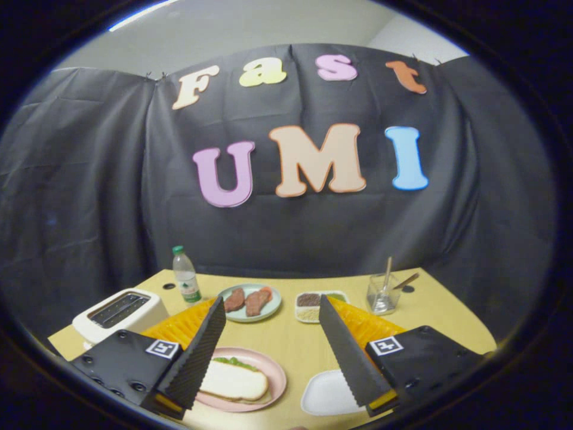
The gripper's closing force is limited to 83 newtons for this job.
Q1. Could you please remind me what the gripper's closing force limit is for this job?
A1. The gripper's closing force is limited to 83 newtons.

Q2. How far are the point at (233, 361) and the yellow table at (295, 340) from each other (centimeters)? Say it as you would aloud.
A2. Sixteen centimetres

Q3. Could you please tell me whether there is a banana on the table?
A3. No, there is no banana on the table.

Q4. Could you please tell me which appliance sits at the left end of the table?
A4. A white toaster

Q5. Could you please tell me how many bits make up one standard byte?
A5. Eight bits

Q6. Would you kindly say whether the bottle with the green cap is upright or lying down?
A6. Upright

Q7. Find the distance between the plastic bottle at (185, 276) and the camera. Use centimeters. Say it as you would aloud.
A7. Forty-eight centimetres

